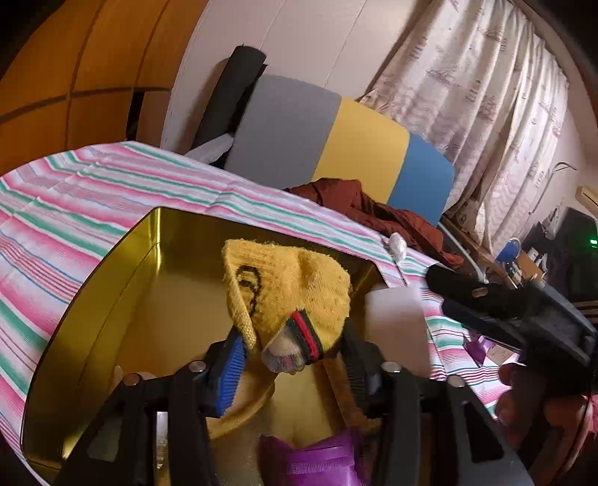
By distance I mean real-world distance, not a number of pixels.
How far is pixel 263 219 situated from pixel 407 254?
33.5 centimetres

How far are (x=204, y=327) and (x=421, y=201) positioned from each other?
3.844 ft

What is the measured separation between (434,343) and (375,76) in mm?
1283

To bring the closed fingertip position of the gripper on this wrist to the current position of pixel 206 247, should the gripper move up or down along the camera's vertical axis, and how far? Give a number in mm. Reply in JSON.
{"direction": "up", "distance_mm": 50}

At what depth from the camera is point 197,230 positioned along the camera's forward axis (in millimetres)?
239

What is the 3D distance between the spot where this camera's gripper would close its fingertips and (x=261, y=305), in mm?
36

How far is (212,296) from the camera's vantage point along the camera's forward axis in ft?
0.707

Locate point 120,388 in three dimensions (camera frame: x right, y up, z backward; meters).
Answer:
(-0.064, -0.047, -0.057)

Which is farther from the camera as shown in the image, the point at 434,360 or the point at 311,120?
the point at 311,120

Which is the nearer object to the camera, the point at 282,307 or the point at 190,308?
the point at 282,307

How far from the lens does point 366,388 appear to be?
0.226 feet

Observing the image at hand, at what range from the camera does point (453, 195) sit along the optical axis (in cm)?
114.5

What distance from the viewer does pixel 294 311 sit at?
99mm

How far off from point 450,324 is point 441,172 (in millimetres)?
1020

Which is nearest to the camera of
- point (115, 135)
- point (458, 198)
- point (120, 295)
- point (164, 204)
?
point (120, 295)

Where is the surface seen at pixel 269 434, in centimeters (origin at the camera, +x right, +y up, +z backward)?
(-1.8, -12.7, -13.2)

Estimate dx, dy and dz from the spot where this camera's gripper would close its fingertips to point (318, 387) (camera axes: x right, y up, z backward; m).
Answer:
(0.022, -0.075, -0.047)

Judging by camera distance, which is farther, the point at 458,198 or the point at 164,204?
the point at 458,198

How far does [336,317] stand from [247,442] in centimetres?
11.4

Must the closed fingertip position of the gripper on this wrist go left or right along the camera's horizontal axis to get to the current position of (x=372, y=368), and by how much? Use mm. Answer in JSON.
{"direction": "right", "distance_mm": 30}

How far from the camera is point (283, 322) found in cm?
9.9

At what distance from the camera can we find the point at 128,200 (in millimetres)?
281

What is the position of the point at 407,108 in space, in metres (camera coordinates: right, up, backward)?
(0.622, 0.837, -0.940)

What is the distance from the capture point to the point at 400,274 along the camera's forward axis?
0.385 metres

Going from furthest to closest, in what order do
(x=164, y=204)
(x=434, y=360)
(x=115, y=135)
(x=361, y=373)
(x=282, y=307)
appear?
(x=115, y=135), (x=164, y=204), (x=434, y=360), (x=282, y=307), (x=361, y=373)

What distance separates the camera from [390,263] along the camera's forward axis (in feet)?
1.325

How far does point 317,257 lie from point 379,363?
60 mm
